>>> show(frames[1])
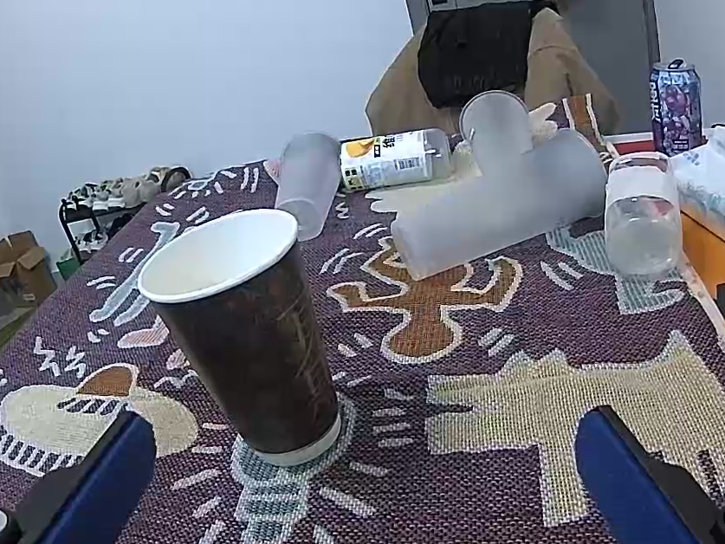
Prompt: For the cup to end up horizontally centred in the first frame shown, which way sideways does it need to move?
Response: Right.

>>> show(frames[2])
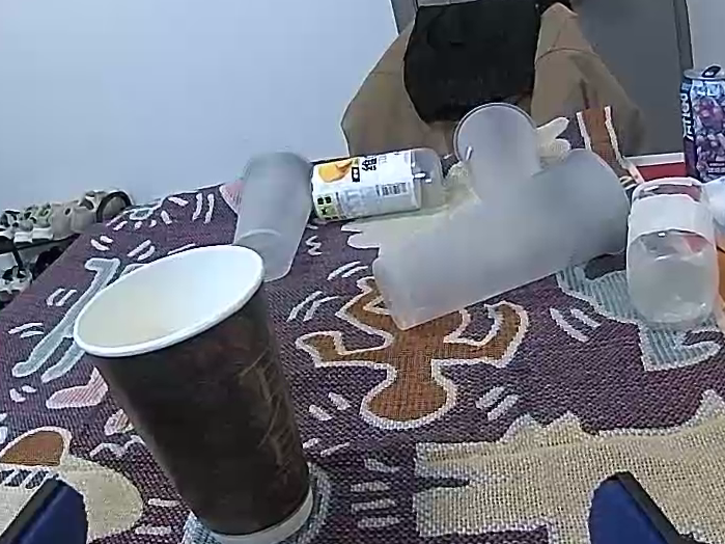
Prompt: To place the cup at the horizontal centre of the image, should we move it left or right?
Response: Right.

